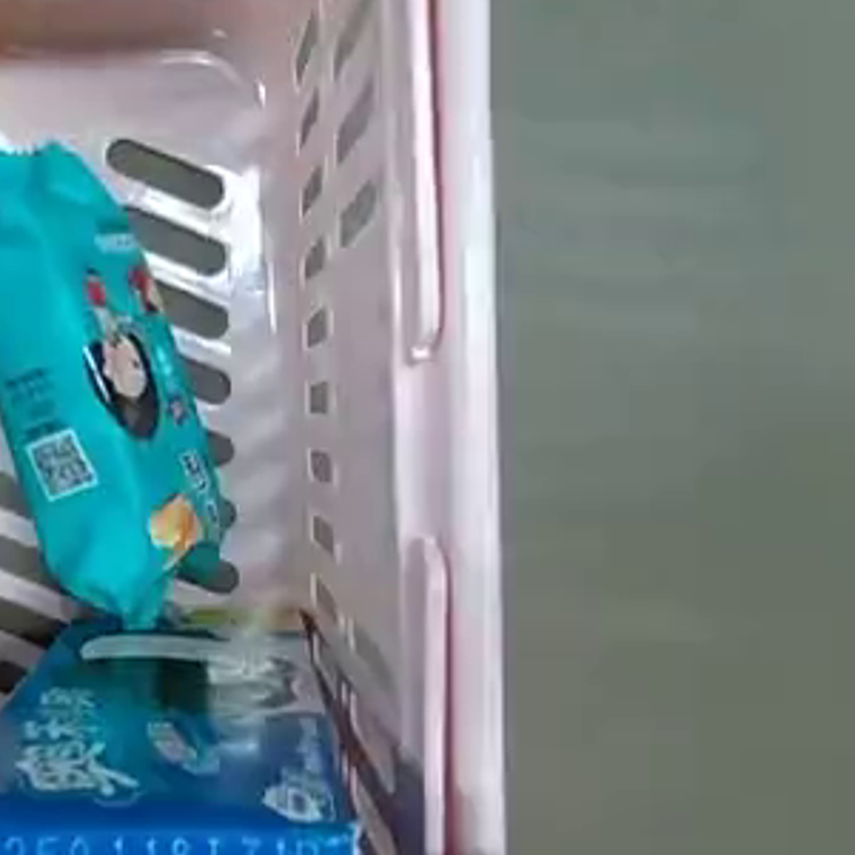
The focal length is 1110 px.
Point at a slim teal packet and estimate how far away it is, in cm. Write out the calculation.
Position in the image: (81, 369)
Endpoints: (12, 152), (160, 611)
Size in pixels = √((160 − 12)² + (611 − 152)²) = 482 px
Actual size ≈ 11.9 cm
Depth = focal length × actual size / size in pixels = 1110 × 11.9 / 482 = 27.4 cm
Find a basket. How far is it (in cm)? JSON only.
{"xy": [235, 7], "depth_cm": 28.5}
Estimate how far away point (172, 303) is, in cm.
31.2
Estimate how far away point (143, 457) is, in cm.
27.2
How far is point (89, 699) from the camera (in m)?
0.21
